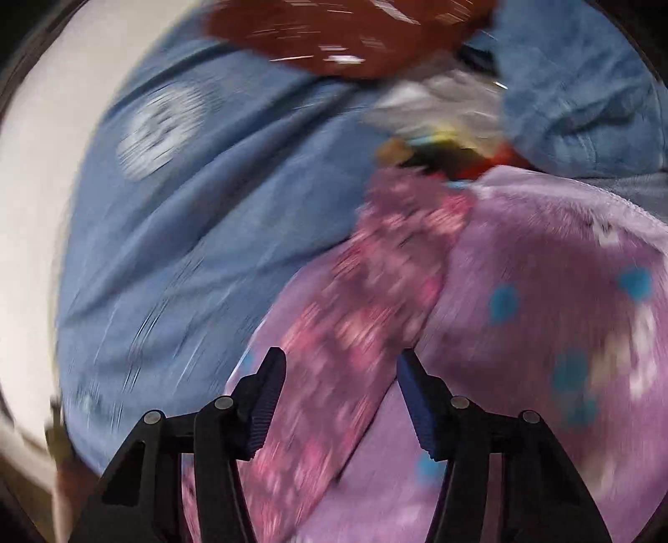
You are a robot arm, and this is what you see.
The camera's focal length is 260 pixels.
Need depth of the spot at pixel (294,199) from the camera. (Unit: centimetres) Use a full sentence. From the lens, the spot at pixel (294,199) is about 23.8 centimeters away.
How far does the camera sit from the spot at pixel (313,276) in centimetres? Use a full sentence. The estimated depth of the spot at pixel (313,276) from the camera is 22.4 centimeters.
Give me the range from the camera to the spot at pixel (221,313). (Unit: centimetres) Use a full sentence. As far as I can tell, the spot at pixel (221,313) is 26.1 centimeters from the camera.
